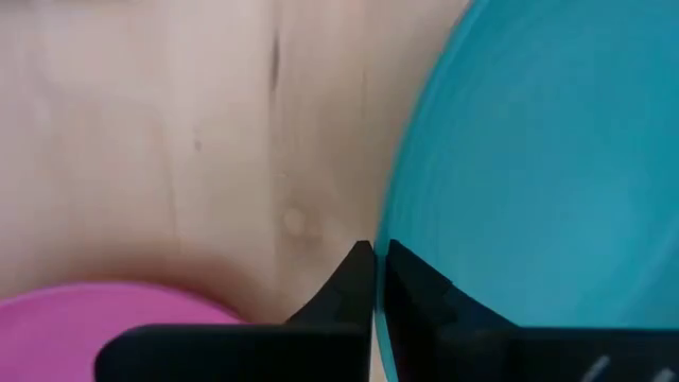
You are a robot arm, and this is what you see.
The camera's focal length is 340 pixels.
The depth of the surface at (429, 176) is 0.128 m.
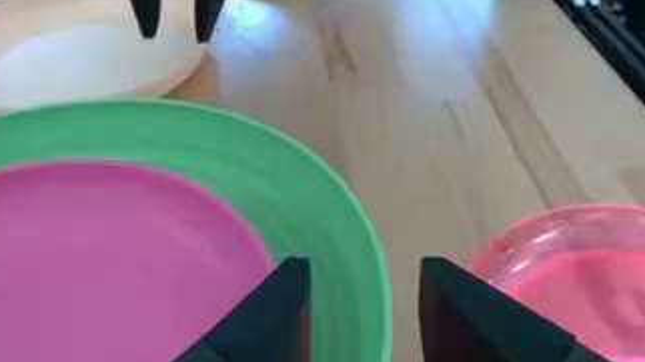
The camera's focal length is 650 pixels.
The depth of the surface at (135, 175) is 0.285 m.
